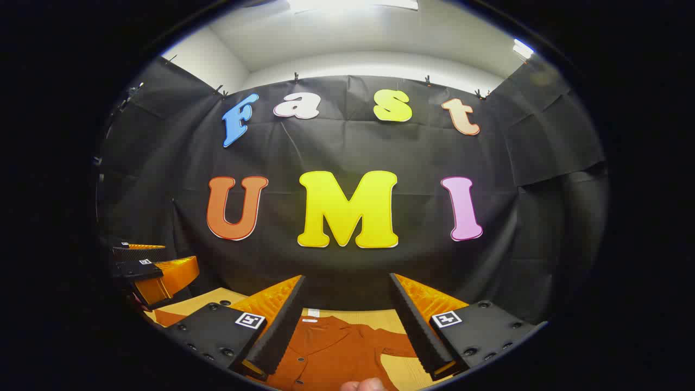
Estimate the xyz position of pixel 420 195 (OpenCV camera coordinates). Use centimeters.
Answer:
(27.4, -1.7, 62.4)

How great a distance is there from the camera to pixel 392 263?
57.7 cm

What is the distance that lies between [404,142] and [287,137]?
1.707ft

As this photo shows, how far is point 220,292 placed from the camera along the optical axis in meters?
0.567

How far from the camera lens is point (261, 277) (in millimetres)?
589

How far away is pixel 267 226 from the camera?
61.3 cm

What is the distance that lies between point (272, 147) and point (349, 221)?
0.492 meters

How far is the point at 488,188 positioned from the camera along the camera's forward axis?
0.627 meters

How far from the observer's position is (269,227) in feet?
2.007

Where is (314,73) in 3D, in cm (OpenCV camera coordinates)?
(-22.0, -91.9, 81.7)

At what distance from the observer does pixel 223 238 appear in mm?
597

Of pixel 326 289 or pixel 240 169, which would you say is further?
pixel 240 169

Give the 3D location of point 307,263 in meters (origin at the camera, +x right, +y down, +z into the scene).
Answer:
(-0.150, 0.260, 0.582)

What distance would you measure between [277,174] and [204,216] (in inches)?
17.53

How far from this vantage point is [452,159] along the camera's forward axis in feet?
2.209

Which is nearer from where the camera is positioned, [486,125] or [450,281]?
[450,281]

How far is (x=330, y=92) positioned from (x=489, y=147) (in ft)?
3.063

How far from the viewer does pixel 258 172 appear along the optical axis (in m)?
0.664

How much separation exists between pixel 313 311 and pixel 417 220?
60.4 cm

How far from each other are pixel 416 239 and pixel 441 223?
126 millimetres

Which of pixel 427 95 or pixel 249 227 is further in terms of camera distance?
pixel 427 95
